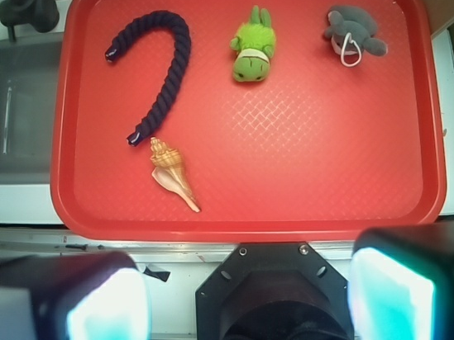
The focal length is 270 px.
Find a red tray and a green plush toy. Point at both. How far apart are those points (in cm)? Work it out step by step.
Red tray: at (331, 171), depth ≈ 28.5 cm
Green plush toy: at (254, 45), depth ≈ 26.4 cm
Gap across the image ≈ 14.7 cm
Depth gap = 28.5 - 26.4 = 2.1 cm
Distance = sqrt(gap across the image^2 + depth gap^2) = sqrt(14.7^2 + 2.1^2) = 14.8 cm
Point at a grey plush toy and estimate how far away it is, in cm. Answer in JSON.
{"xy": [353, 35], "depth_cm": 25.1}
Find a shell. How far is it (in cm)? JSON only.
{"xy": [172, 174], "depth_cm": 26.0}
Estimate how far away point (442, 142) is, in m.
0.28
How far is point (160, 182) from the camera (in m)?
0.27
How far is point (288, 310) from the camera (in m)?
0.18
